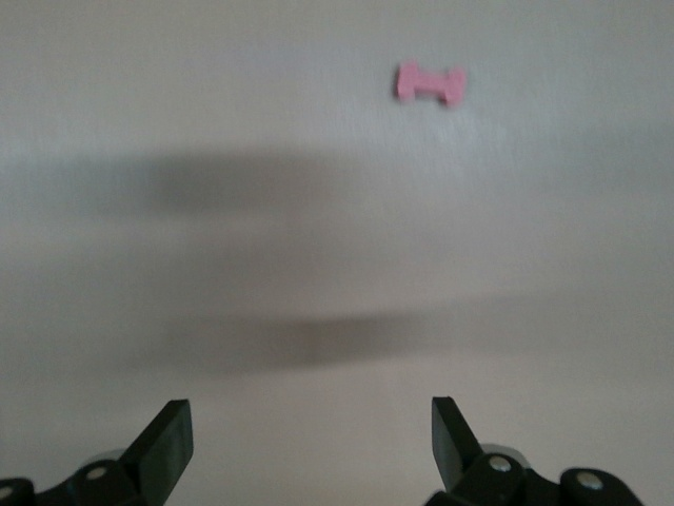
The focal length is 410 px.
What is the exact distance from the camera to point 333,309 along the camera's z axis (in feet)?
0.744

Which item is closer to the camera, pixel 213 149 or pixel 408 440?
pixel 213 149

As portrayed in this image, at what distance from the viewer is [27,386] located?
232 mm

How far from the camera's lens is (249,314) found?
0.742ft

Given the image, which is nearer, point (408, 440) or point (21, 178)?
point (21, 178)

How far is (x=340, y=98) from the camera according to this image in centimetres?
20.1

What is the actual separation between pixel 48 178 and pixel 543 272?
26.7 centimetres

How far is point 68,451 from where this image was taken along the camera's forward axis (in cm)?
24.3

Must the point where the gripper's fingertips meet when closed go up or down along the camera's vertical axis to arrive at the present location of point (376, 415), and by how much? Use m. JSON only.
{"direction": "down", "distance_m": 0.037}

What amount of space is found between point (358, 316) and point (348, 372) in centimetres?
3.5

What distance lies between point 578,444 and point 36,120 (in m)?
0.355

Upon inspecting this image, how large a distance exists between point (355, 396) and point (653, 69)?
0.232m

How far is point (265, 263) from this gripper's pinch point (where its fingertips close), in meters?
0.084

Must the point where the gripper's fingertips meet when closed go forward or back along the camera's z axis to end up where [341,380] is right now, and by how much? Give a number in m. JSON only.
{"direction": "forward", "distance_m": 0.073}

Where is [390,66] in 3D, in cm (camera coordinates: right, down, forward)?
(2.5, -9.2, 19.8)

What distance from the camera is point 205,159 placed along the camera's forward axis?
0.677 ft

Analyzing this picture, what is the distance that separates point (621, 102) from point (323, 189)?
0.516 ft

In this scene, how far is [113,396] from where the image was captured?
0.236 m

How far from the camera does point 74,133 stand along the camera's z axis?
20.2cm

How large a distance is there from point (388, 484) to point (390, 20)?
0.264 metres

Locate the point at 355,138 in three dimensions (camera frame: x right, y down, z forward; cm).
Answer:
(0.8, -5.9, 20.6)

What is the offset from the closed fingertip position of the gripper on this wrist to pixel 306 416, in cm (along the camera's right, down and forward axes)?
(-0.9, 3.7, 7.8)

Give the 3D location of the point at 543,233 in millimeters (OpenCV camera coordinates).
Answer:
(110, -11, 219)

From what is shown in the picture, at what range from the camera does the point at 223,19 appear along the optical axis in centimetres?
19.2

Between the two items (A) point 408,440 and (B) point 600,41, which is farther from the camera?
(A) point 408,440
